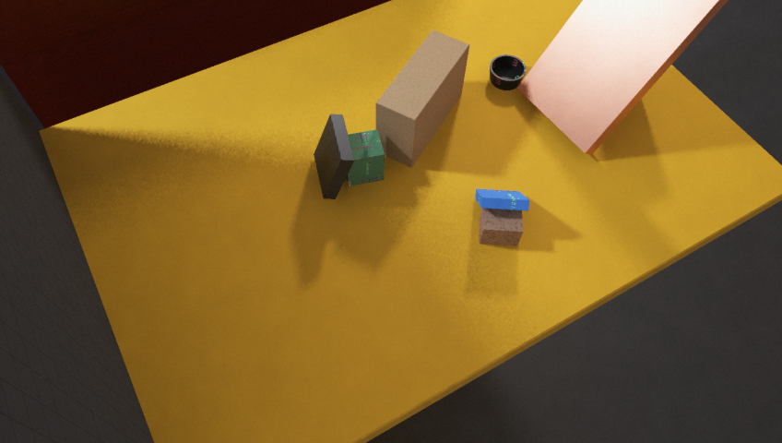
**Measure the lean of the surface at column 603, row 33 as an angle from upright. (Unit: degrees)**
~36°

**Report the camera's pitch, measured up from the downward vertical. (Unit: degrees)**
~32°

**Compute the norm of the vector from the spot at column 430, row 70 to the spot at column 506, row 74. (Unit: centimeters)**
~19 centimetres

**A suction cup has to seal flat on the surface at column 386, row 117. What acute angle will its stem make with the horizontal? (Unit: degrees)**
~0°

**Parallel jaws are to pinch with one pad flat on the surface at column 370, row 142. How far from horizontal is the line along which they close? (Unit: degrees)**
~90°

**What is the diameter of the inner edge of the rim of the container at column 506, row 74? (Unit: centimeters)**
~5 centimetres

